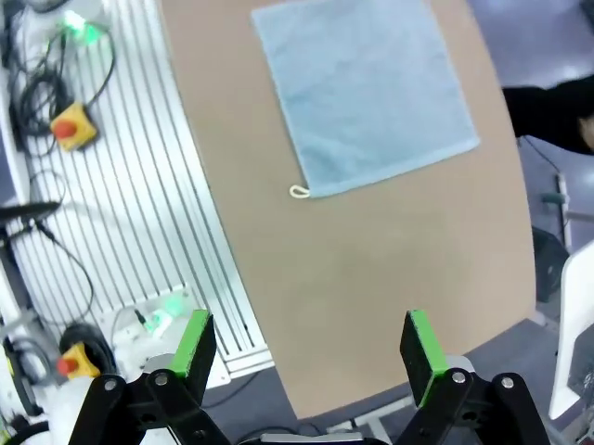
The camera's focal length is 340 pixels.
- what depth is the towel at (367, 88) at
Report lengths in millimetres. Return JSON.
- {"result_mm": 525}
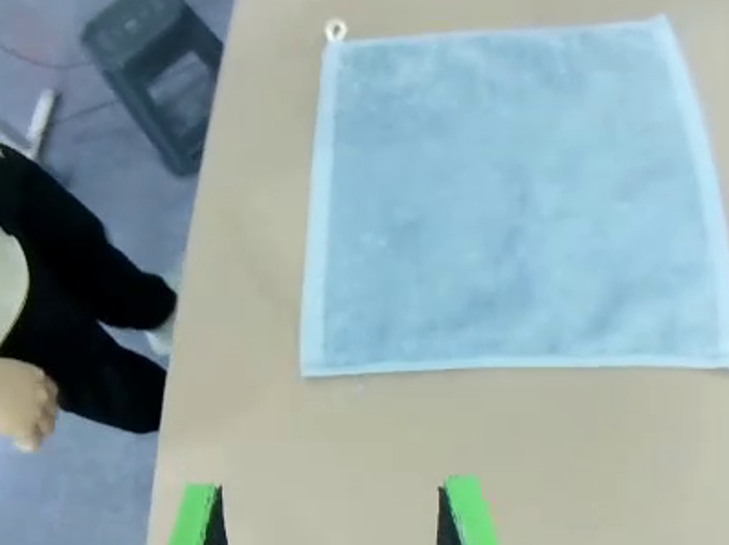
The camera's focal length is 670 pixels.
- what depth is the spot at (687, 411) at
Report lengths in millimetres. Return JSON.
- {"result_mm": 442}
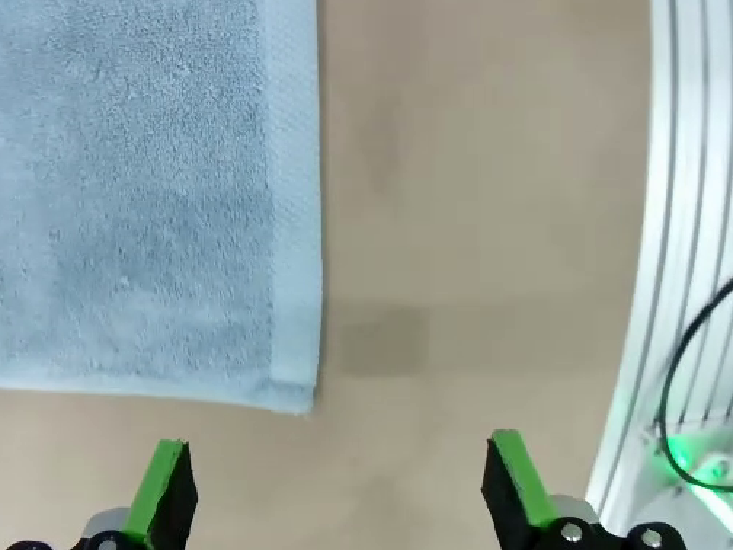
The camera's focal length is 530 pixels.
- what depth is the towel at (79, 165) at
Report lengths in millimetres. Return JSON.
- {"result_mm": 173}
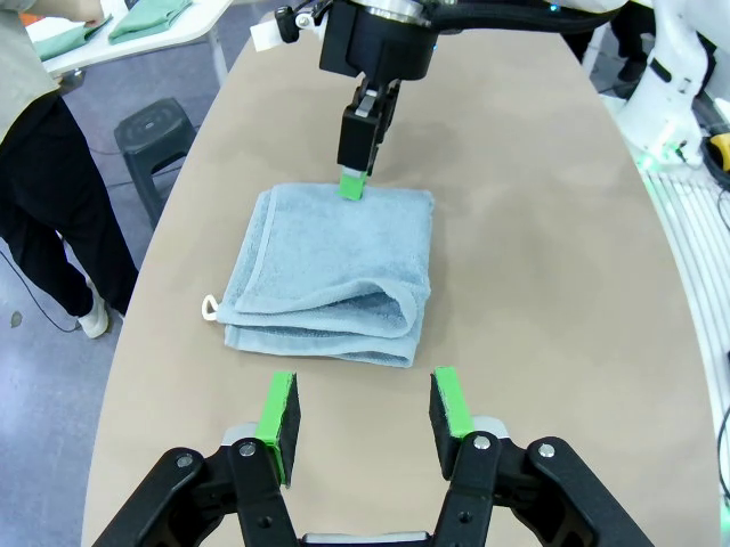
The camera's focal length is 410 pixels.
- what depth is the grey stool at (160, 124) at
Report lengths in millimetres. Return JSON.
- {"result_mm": 1249}
